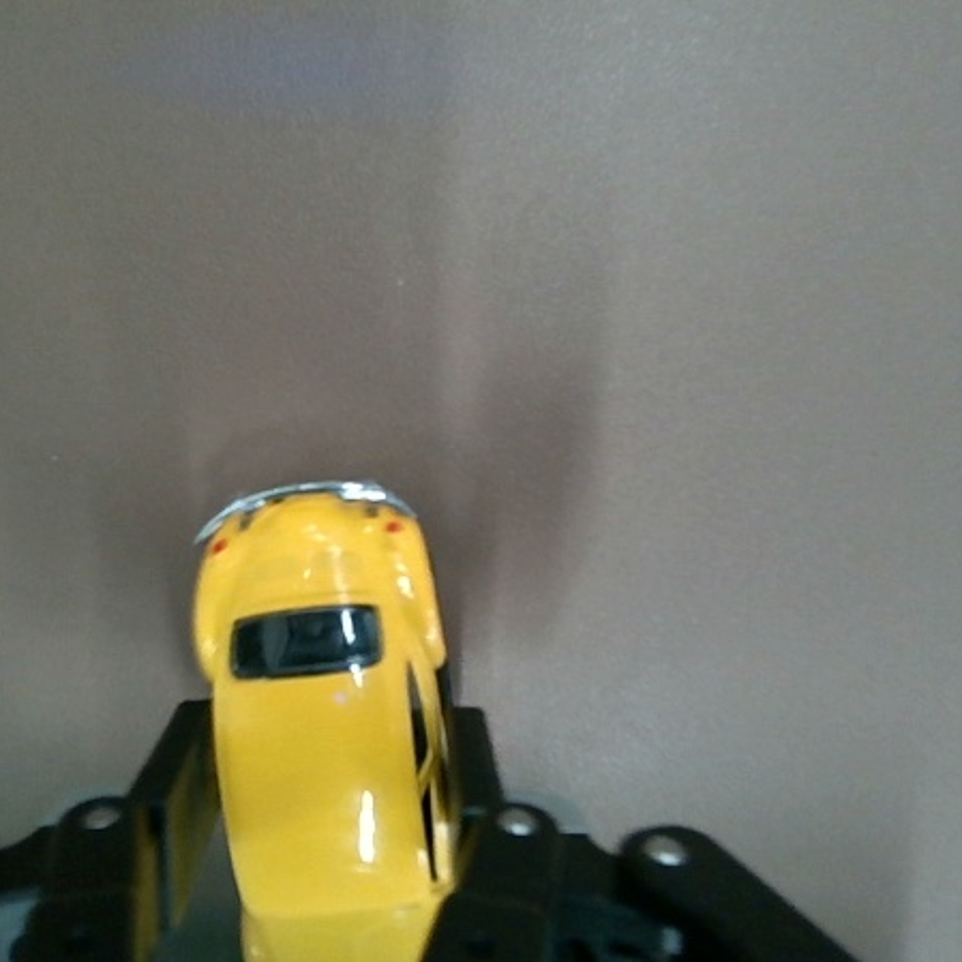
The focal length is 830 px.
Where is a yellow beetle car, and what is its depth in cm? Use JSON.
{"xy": [322, 652], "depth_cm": 13.7}
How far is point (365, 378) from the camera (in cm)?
16.1
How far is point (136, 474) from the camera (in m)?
0.165
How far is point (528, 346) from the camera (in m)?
0.158
